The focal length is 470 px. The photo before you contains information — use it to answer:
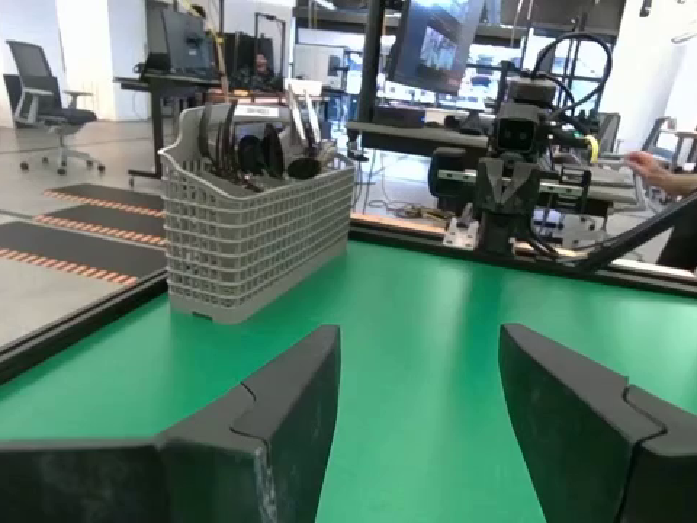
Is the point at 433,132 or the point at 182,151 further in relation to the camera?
the point at 433,132

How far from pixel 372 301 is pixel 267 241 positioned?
14.7 cm

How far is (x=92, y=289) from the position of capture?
233.6 centimetres

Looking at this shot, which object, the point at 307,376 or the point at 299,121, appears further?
the point at 299,121

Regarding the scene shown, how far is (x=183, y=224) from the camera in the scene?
469 mm

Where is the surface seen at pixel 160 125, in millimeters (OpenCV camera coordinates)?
(-1526, -1107, 3966)

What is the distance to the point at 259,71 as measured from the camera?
4680 mm

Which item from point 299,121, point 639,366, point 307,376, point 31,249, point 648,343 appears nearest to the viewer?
point 307,376

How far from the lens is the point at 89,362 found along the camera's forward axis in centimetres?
41.2

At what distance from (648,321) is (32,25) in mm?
6141

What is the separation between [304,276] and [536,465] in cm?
53.4

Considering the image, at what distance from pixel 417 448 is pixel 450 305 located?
0.846 ft

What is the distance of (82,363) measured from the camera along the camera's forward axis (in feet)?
1.341

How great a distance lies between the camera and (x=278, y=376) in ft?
0.253

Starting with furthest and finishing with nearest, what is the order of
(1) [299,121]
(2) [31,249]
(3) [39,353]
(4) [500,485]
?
1. (2) [31,249]
2. (1) [299,121]
3. (3) [39,353]
4. (4) [500,485]

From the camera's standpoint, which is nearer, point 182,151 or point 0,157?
point 182,151

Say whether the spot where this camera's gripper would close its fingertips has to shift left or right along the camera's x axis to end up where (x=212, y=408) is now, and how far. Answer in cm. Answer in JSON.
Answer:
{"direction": "left", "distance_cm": 3.7}

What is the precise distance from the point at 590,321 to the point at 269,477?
1.946 feet

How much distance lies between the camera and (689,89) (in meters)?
4.073

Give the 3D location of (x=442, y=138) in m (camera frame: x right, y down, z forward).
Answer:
(0.249, -0.325, 1.235)

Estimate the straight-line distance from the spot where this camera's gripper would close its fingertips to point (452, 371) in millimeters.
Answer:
348

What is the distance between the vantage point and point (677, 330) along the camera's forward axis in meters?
0.552

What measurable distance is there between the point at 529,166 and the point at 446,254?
24.2cm

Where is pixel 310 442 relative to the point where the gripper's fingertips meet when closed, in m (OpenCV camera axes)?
(-0.025, 0.010, -0.030)

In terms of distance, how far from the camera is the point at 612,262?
2.375ft

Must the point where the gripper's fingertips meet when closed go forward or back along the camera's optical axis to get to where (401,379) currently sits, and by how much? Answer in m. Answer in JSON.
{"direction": "forward", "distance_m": 0.310}

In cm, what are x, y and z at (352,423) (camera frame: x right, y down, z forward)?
(0.3, 12.4, 36.0)
